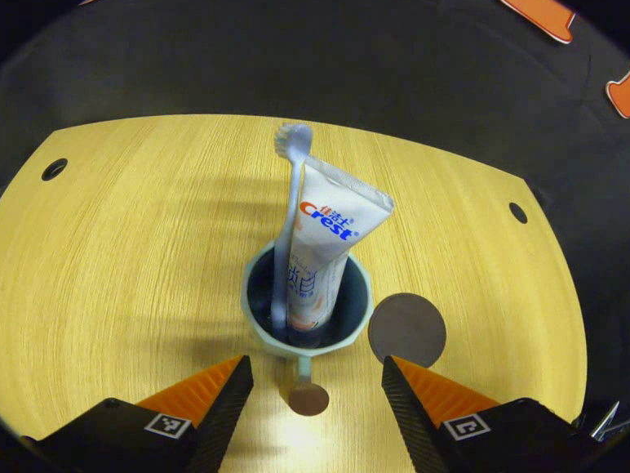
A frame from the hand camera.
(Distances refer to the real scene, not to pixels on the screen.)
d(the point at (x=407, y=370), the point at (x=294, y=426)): 15 cm
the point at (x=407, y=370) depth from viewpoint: 12 cm
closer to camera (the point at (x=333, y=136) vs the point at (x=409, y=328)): the point at (x=409, y=328)
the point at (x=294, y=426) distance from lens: 18 cm
